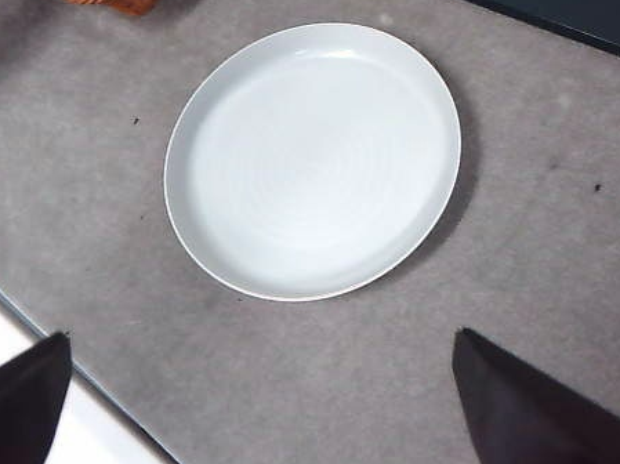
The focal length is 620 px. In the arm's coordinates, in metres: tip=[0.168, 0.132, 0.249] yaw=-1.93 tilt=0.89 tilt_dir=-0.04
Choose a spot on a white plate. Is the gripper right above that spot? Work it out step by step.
White plate: pixel (314, 153)
Going straight down, the gripper lands at: (421, 450)
Gap right in the image ≈ -0.046 m
Gap up in the image ≈ 0.173 m
Image right, in the arm's axes = (cos(yaw), sin(yaw)) = (cos(-1.93), sin(-1.93)) = (-0.352, -0.936)
Image up, in the arm's axes = (-sin(yaw), cos(yaw)) = (0.936, -0.352)
Move = gap right · image right + gap up · image up = -0.046 · (-0.352, -0.936) + 0.173 · (0.936, -0.352) = (0.178, -0.018) m
Target = tip + move = (0.168, 0.132) + (0.178, -0.018) = (0.346, 0.114) m
Distance to move = √(0.178² + (-0.018)²) = 0.179 m
Lined up (within 0.02 m)? 0.179 ≥ 0.02, so no
